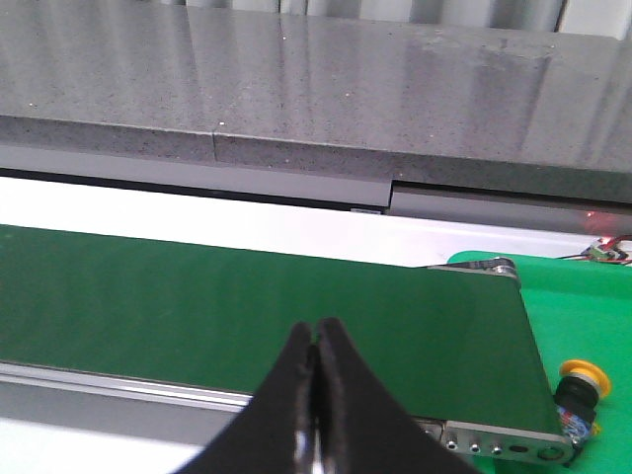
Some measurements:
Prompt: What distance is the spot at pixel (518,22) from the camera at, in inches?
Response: 41.3 in.

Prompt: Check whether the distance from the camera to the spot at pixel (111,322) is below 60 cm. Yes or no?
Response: Yes.

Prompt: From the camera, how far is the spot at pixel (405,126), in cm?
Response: 61.9 cm.

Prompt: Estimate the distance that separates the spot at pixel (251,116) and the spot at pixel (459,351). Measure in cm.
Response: 39.7 cm.

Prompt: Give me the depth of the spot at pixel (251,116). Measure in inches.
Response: 24.5 in.

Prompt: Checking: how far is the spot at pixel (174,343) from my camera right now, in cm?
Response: 35.9 cm.

